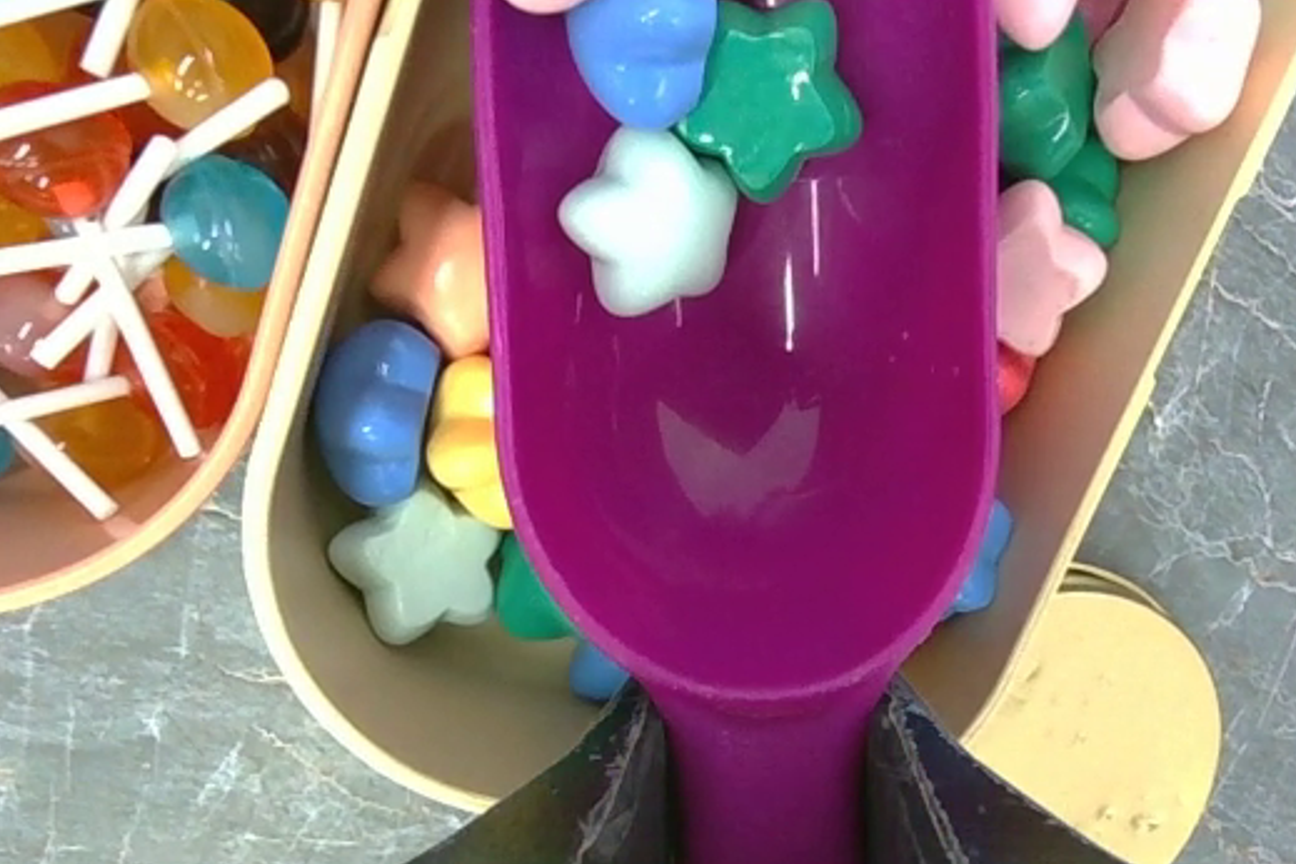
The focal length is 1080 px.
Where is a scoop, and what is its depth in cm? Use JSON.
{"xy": [747, 435], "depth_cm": 14.9}
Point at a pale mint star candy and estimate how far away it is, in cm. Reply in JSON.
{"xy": [410, 550], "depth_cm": 14.8}
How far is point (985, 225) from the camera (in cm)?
12.5
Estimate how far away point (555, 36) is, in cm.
12.2
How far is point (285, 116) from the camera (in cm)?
12.4
